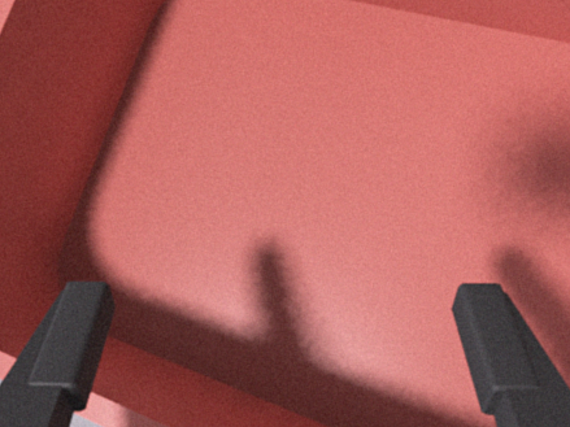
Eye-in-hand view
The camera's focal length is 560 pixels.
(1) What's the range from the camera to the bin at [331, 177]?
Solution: Approximately 16.7 cm.
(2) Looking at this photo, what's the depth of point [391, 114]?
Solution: Approximately 16.8 cm.
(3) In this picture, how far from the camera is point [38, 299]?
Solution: Approximately 16.3 cm.
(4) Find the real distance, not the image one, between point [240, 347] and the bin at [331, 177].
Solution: Approximately 5.7 cm.
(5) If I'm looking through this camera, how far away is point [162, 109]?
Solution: Approximately 18.3 cm.
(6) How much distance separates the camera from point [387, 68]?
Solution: Approximately 17.1 cm.
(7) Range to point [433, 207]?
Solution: Approximately 16.0 cm.
